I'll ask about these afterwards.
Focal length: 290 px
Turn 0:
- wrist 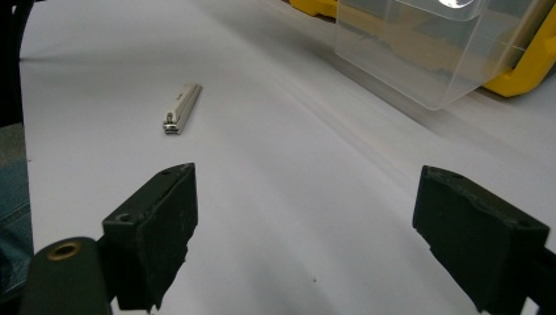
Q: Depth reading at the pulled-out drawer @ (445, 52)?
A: about 7.3 inches
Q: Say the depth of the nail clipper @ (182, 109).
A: about 9.5 inches
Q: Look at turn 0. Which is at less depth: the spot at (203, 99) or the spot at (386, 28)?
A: the spot at (386, 28)
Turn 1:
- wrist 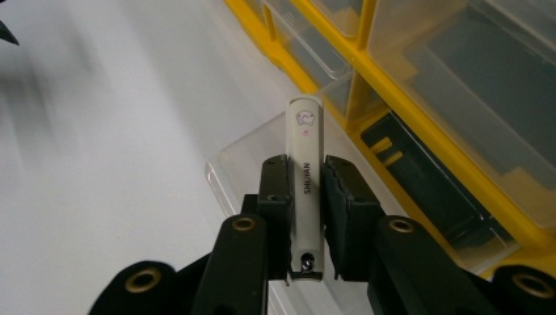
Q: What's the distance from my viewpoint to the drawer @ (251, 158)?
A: about 6.3 inches
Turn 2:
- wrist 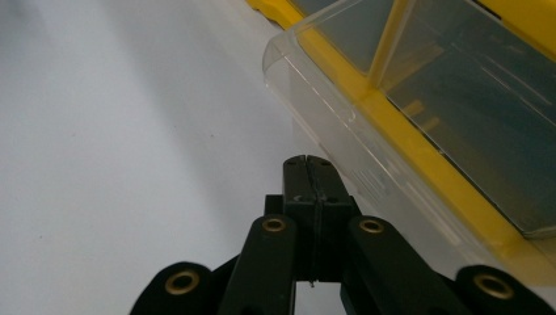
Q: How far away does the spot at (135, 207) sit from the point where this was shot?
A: about 7.5 inches
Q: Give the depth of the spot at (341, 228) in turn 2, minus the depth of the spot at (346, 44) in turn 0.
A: -6.8 inches
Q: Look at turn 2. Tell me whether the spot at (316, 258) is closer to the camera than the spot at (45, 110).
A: yes
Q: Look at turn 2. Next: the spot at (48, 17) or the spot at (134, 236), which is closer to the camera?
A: the spot at (134, 236)
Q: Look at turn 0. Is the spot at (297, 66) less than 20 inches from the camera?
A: yes
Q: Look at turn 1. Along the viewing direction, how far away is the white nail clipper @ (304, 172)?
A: about 3.7 inches
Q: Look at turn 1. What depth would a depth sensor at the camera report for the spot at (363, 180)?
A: about 3.4 inches
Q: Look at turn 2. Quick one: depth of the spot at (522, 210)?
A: about 5.3 inches
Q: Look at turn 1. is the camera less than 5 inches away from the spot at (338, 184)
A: yes
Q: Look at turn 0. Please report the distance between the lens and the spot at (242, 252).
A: about 6.3 inches
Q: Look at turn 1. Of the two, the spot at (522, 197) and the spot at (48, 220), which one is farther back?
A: the spot at (48, 220)
